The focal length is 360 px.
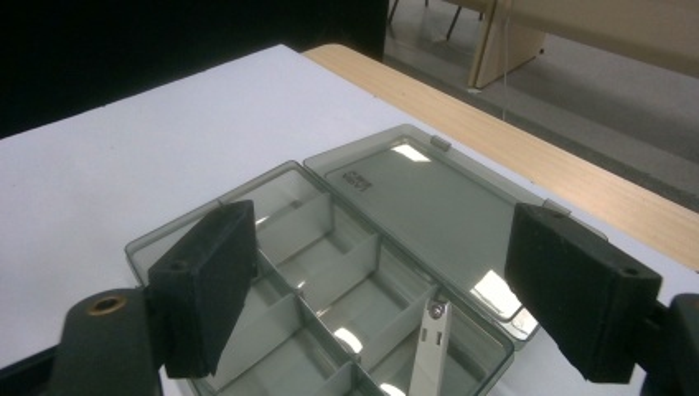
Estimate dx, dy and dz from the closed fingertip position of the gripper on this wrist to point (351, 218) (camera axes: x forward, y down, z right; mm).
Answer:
(140, 8, -7)

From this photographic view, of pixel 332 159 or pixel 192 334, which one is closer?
pixel 192 334

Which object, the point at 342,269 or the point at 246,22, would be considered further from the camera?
the point at 246,22

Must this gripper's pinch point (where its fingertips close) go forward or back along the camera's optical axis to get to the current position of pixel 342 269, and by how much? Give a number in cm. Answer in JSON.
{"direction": "forward", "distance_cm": 10.6}

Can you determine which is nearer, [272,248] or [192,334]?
[192,334]

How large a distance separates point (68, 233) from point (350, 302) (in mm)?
229

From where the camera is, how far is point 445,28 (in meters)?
2.241

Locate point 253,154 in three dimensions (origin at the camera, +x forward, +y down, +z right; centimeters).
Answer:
(34.6, -4.2, -9.2)

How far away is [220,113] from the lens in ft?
1.298

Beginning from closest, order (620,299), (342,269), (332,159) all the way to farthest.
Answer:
(620,299)
(342,269)
(332,159)

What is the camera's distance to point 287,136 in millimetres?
366

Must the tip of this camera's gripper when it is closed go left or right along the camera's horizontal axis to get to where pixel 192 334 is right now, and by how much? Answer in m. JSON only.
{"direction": "left", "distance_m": 0.038}

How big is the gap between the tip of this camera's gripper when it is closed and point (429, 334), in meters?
0.108

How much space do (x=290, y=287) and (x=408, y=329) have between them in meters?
0.072

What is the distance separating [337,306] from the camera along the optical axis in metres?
0.234

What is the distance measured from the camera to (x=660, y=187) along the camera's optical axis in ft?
4.076

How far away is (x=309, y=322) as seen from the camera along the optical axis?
212 mm

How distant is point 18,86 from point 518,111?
164.0cm

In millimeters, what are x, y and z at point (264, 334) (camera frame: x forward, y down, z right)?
(197, 75, -46)

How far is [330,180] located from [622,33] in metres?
1.399

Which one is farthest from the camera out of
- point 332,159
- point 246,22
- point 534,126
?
point 534,126

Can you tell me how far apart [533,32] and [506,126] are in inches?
65.61

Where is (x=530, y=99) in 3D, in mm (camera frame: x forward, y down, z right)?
(1635, -450, 831)

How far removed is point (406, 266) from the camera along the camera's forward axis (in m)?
0.223

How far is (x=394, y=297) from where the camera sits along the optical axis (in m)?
0.238

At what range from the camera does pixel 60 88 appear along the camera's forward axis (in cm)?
65.7

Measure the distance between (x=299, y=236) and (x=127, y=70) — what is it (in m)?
0.688
